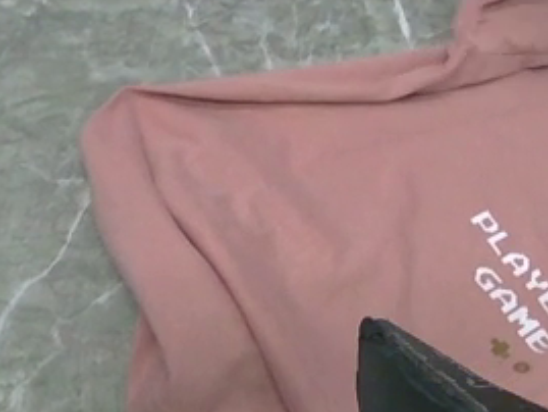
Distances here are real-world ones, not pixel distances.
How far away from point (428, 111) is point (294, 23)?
0.09 m

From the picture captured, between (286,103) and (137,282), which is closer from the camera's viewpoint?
(137,282)

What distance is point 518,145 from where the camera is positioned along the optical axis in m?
0.47

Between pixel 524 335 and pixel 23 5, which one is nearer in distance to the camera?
pixel 524 335

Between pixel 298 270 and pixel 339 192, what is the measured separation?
2.07 inches

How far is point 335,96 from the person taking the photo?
1.518 ft

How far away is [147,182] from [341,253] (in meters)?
0.11

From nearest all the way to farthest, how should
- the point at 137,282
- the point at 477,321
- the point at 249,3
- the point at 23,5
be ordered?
the point at 137,282
the point at 477,321
the point at 23,5
the point at 249,3

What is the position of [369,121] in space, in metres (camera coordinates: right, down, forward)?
(0.053, -0.047, 0.462)

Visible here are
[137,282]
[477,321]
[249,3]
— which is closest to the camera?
[137,282]

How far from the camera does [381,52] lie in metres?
0.49

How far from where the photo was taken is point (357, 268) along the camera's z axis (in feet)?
1.36

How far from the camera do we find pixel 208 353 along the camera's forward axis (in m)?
0.35

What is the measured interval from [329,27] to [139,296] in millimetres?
216

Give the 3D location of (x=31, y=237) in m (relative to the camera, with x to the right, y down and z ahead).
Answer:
(-0.120, 0.016, 0.384)

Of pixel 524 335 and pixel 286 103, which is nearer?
pixel 524 335

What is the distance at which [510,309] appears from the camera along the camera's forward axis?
0.42 metres

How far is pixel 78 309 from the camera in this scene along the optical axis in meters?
0.37

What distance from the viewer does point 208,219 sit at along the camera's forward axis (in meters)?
0.40

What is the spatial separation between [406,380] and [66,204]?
0.995 ft

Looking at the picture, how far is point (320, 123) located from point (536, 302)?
14.7cm

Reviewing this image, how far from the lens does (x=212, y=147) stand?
430mm

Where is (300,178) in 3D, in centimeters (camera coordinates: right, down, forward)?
(1.3, -1.4, 43.4)
